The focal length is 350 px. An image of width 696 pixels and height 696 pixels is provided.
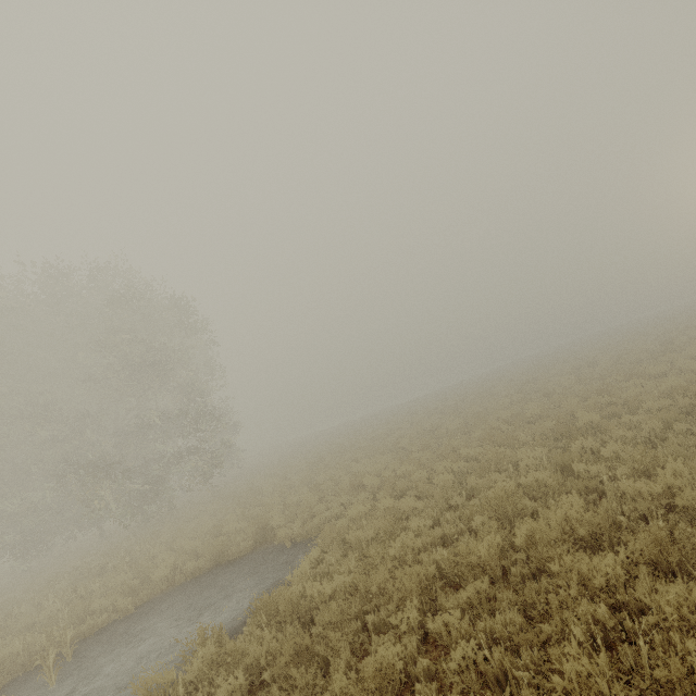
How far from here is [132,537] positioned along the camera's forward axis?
1858 cm

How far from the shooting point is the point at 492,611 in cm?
491

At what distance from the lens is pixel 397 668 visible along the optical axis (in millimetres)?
3898

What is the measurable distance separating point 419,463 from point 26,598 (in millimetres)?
15557

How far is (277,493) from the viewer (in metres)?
16.0

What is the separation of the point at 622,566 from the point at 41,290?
27.1 m

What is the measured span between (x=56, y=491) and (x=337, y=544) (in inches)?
685

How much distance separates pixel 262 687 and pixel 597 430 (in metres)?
10.2

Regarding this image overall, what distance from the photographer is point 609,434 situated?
876cm

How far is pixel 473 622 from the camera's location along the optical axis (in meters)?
4.41

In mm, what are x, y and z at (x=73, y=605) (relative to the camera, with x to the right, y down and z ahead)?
(-8230, 7708, 10430)

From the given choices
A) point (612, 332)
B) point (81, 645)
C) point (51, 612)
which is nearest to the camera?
point (81, 645)

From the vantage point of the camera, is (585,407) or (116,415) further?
(116,415)

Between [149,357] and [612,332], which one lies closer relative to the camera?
[149,357]

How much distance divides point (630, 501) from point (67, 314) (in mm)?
26596

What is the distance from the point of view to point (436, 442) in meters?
16.2

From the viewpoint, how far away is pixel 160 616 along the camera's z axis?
8.83m

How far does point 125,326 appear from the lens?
19.5 meters

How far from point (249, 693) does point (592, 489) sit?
22.0ft

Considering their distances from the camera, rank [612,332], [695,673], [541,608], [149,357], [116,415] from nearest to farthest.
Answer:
1. [695,673]
2. [541,608]
3. [149,357]
4. [116,415]
5. [612,332]

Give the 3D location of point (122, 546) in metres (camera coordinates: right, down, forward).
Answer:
(-11.12, 9.78, 17.16)

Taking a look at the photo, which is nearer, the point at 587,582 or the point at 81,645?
the point at 587,582

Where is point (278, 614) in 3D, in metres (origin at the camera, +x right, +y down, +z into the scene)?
(-1.23, 4.75, 6.19)
